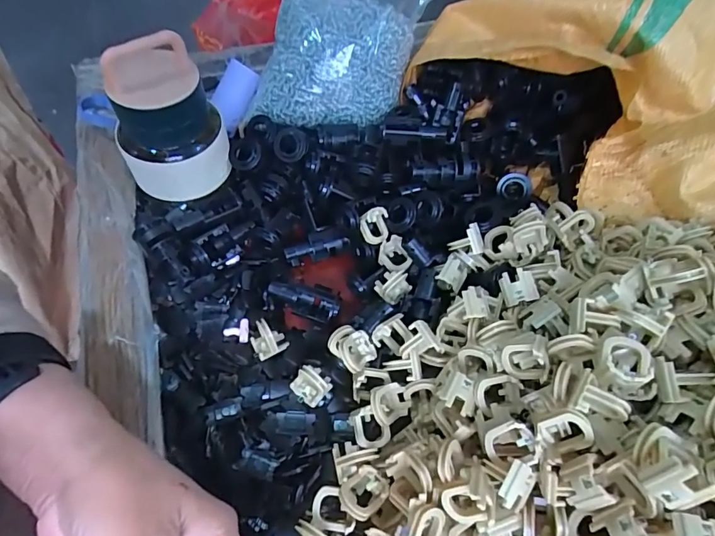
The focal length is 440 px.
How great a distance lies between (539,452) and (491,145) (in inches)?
10.53

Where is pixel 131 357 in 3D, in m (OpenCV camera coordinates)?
(-0.150, 0.059, 0.291)

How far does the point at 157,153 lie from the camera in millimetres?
316

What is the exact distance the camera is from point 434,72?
38.3cm

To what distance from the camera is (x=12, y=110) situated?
72.3 centimetres

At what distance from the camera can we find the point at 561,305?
25.9cm

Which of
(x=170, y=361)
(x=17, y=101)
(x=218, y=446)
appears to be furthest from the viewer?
(x=17, y=101)

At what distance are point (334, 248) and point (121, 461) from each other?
202 mm

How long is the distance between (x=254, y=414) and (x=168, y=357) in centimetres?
7.5

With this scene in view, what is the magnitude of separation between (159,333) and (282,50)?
0.24m

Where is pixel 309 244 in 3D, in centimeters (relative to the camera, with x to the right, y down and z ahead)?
(-3.7, -1.8, 33.9)

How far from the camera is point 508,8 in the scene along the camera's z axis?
357mm

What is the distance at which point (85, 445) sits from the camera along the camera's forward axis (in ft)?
0.62

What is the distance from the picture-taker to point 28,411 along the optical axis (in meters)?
0.20

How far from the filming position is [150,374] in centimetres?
28.3

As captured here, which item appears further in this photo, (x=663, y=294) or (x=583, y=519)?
(x=663, y=294)

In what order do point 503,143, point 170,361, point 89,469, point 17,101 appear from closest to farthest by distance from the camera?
point 89,469 → point 170,361 → point 503,143 → point 17,101

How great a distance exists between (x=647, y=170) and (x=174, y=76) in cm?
35.0

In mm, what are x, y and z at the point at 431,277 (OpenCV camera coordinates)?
(51, 6, 302)

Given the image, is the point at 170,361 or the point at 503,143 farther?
the point at 503,143

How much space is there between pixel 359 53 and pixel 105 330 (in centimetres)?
27.8

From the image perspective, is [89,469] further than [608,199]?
No

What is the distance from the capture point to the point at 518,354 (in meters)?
0.24
